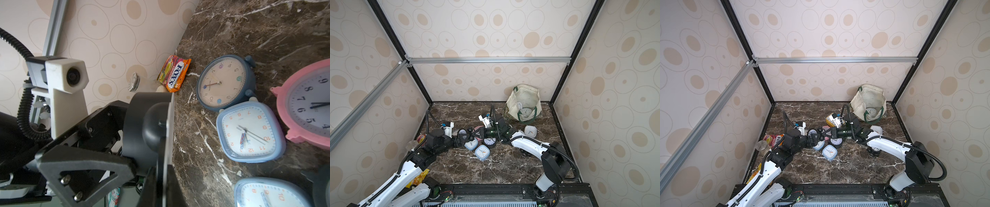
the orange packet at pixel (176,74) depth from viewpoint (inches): 18
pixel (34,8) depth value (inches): 15
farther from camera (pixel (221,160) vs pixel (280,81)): pixel (221,160)
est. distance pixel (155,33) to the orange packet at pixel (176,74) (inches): 9
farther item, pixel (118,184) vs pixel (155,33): pixel (155,33)
